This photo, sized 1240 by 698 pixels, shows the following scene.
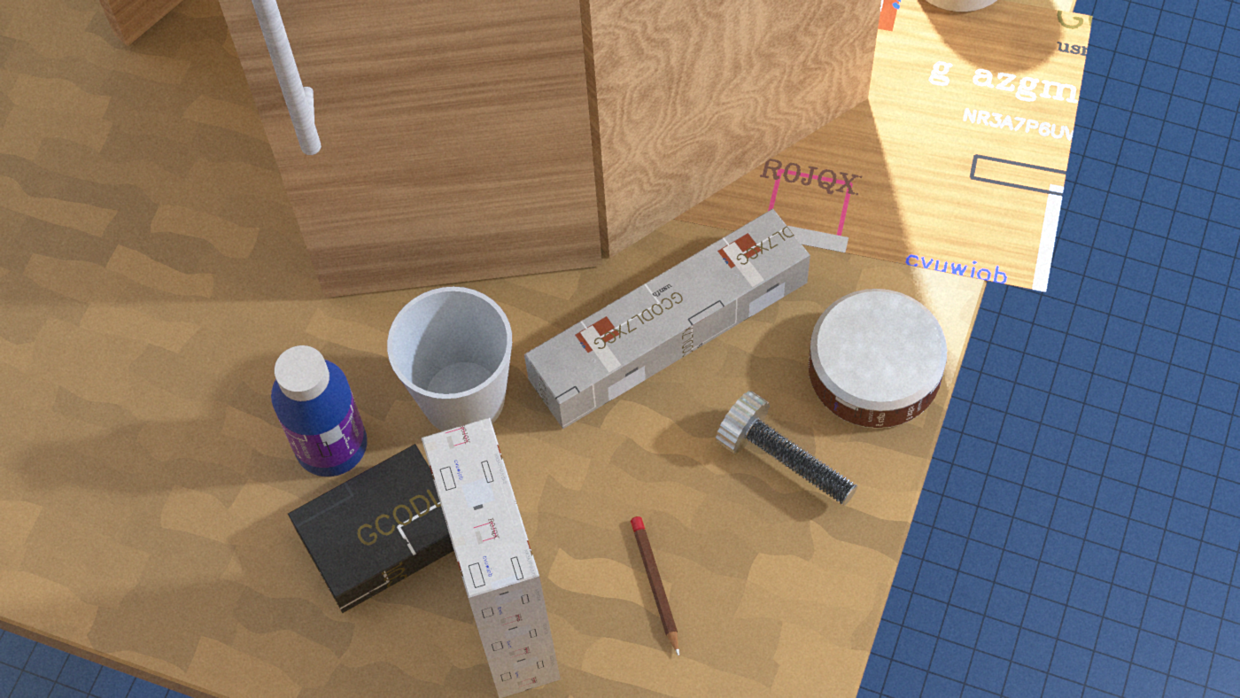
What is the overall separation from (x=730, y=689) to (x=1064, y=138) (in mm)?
447

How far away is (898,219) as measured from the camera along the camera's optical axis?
130.8cm

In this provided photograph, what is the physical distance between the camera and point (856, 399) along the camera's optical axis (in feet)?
3.983

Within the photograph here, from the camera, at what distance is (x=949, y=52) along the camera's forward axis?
4.482ft

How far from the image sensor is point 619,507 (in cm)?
122.4

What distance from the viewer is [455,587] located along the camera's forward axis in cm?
120.4

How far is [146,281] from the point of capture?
4.289 feet

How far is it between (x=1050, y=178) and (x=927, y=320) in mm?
158

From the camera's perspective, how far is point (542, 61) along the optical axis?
108.4cm

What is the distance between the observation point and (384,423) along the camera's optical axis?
1.255 m

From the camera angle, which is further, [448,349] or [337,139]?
[448,349]

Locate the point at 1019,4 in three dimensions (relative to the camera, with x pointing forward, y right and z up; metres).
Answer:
(1.382, 0.280, 0.241)

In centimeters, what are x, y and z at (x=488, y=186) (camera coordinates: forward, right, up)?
(119.3, -8.0, 9.8)

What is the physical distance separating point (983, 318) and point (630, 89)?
42.36 inches

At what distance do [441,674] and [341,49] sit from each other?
37.9 cm

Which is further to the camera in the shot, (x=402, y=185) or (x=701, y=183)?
(x=701, y=183)
